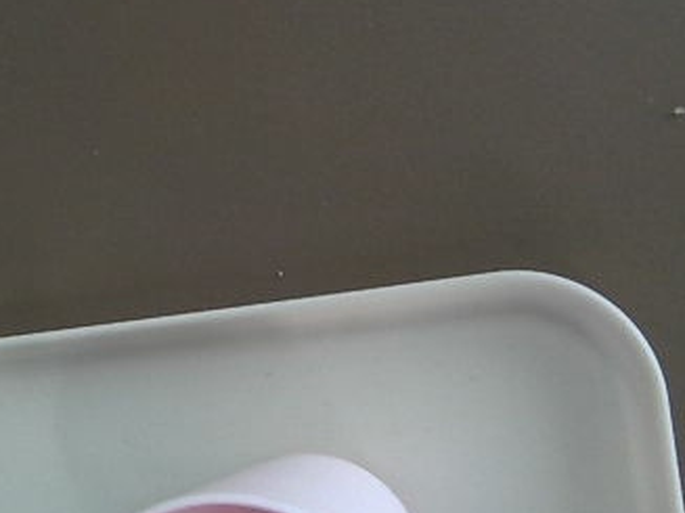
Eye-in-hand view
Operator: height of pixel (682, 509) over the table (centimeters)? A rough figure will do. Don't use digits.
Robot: zero centimetres
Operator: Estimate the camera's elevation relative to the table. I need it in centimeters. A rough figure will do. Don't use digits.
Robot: twenty-six centimetres
